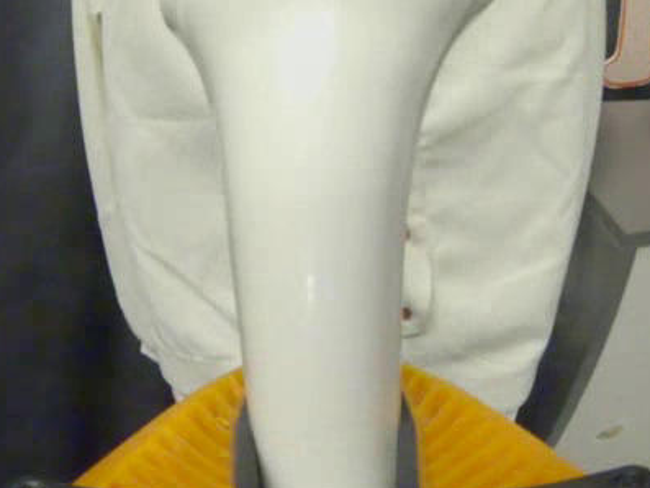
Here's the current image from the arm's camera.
From where the camera sits, does the shirt located at (x=518, y=31) lie nearer than the surface at (x=7, y=325)? Write 1 for yes and 0 for no.
1
What's the length of the vector from the steamer located at (x=321, y=195) to the shirt located at (x=518, y=31)? [inches] Digits only.
11.9
Can you tell how far the surface at (x=424, y=203) is from the camera? [inches] Digits only.
15.5
